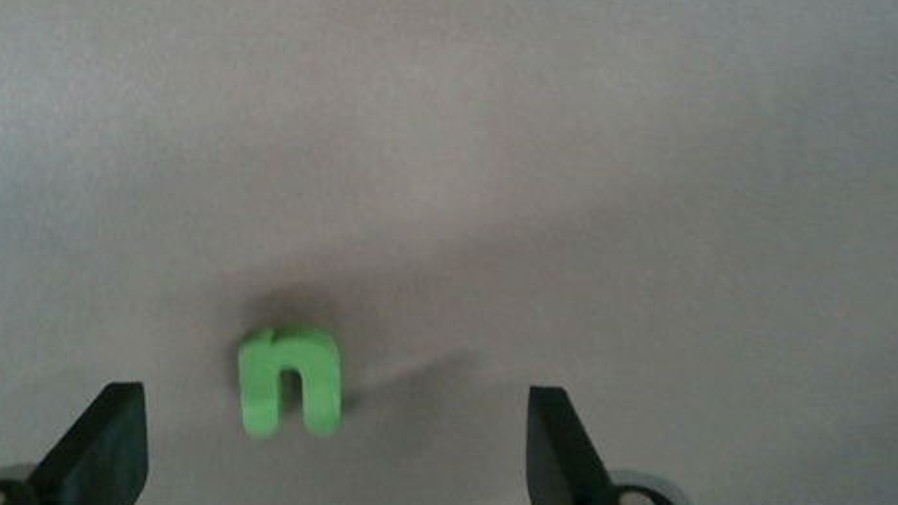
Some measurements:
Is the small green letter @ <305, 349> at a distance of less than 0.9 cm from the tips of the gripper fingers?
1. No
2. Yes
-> 1. No
